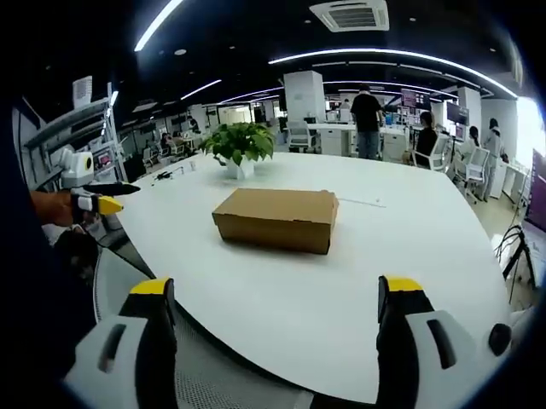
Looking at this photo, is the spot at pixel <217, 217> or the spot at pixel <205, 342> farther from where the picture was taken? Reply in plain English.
The farther one is the spot at pixel <217, 217>.
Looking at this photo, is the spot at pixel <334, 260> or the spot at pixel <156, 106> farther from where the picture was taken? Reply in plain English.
The farther one is the spot at pixel <156, 106>.
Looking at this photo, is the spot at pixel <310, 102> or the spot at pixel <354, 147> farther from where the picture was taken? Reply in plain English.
The farther one is the spot at pixel <310, 102>.
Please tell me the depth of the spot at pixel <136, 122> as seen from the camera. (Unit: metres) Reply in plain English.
Around 4.66 metres.
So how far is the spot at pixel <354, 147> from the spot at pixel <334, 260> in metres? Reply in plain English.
Best guess: 3.50 metres.
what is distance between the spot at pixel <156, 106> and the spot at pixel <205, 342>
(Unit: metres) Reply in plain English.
About 7.53 metres apart.
